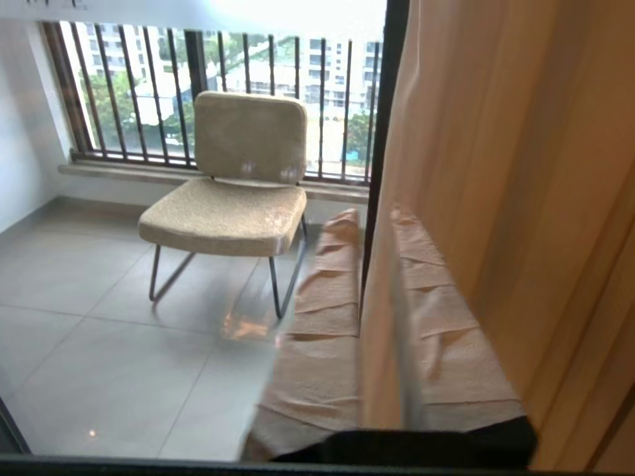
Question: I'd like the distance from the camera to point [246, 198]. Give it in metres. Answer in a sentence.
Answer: The camera sees point [246, 198] at a depth of 1.81 meters.

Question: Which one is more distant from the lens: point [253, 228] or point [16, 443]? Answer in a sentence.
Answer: In terms of distance to the camera, between point [253, 228] and point [16, 443] the larger belongs to point [253, 228].

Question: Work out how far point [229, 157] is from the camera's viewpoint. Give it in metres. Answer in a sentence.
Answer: The distance between the lens and point [229, 157] is 1.82 meters.

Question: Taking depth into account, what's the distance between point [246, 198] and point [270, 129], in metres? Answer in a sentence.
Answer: Point [270, 129] lies at a distance from point [246, 198] of about 0.31 meters.

